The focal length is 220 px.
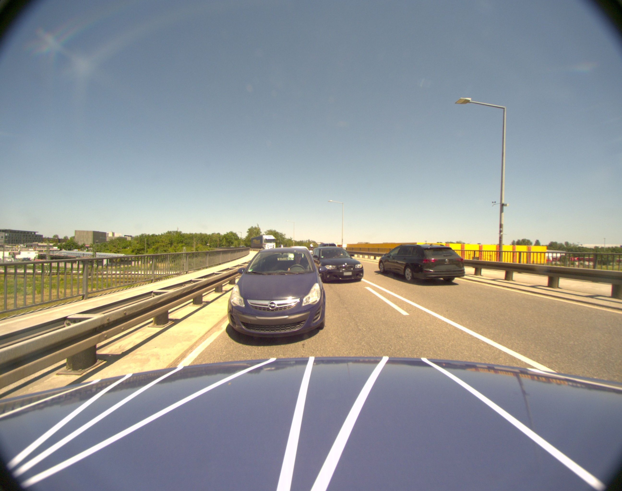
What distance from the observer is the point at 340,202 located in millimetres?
36616

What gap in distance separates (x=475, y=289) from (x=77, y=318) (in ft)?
35.6

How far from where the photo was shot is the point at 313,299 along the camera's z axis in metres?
3.59

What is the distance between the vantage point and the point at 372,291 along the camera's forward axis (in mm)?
7533

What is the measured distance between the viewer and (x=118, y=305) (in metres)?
5.42

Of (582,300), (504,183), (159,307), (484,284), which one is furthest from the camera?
(504,183)

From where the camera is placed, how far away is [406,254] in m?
8.88

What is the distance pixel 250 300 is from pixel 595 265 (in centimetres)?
1145

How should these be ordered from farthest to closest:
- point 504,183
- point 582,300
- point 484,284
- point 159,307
point 504,183, point 484,284, point 582,300, point 159,307

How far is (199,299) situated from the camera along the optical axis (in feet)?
15.0

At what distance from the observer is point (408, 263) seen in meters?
8.30

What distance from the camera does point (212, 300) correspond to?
20.3ft

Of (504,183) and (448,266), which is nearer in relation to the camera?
(448,266)

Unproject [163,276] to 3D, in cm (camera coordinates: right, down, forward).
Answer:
(-555, 106, 817)

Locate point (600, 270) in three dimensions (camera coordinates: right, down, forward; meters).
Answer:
(9.70, 0.76, 7.35)

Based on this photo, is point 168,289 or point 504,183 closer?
point 168,289

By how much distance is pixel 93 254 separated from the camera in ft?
182

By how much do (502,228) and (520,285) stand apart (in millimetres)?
4819

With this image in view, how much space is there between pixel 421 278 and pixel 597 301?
3930 millimetres

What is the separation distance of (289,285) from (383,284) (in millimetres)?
6022

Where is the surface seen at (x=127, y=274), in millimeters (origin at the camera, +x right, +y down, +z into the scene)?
(-5450, 793, 6429)

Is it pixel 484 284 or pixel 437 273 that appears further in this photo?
pixel 484 284

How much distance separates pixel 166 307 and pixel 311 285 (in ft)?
7.83
